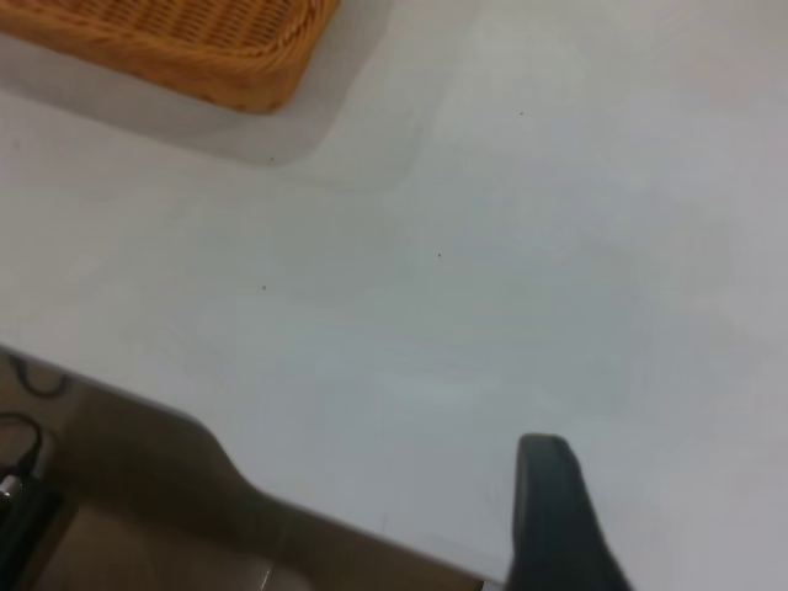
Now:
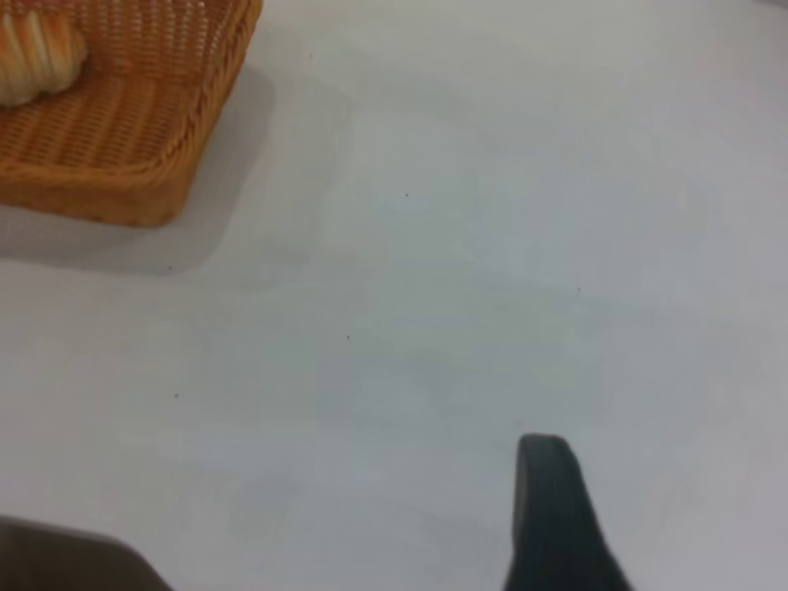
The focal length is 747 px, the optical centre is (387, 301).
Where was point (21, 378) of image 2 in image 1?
[119, 249]
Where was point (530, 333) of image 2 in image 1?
[633, 277]
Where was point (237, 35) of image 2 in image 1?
out of view
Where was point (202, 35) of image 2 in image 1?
out of view
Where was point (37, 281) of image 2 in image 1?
[142, 154]
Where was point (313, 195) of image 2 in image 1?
[425, 100]
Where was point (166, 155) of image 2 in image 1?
[283, 41]
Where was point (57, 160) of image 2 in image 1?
[173, 32]
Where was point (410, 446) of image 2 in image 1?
[489, 375]
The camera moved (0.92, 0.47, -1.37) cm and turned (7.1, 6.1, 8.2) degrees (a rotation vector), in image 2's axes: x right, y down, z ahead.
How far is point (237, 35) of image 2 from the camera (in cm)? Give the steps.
In image 1: out of view, so can't triangulate
Estimated depth ≈ 48.6 cm
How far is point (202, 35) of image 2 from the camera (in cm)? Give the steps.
In image 1: out of view, so can't triangulate
Estimated depth ≈ 55.5 cm
